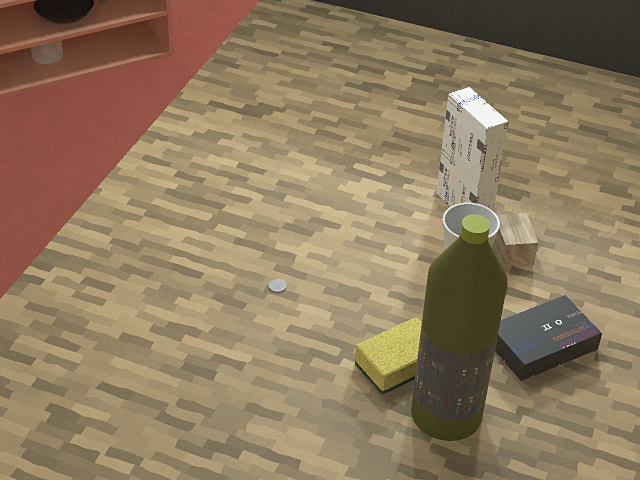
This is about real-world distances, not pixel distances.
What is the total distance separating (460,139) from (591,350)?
348 millimetres

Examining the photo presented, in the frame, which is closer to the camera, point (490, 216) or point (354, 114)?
point (490, 216)

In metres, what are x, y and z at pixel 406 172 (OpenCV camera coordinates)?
(0.132, -0.103, 1.823)

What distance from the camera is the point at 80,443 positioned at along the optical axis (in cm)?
142.2

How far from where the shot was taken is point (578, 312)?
1565 millimetres

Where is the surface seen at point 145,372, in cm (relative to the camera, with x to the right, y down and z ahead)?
(-22.1, 16.8, 150.8)

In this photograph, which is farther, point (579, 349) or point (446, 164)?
point (446, 164)

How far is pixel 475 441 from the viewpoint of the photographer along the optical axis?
1442mm

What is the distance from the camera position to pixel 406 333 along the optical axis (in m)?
1.52

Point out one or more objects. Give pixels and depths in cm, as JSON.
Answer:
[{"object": "bottle", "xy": [458, 334], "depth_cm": 131.8}, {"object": "box", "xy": [545, 337], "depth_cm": 153.0}]

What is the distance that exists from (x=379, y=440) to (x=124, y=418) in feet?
1.02

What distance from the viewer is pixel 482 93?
1984 mm

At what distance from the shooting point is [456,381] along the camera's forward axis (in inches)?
53.89

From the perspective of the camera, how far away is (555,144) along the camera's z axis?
1.89 meters

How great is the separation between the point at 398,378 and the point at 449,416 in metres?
0.10

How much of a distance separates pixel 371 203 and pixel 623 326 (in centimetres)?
40.9

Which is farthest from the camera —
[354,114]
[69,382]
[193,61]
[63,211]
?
[193,61]

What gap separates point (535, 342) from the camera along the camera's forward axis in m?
1.52
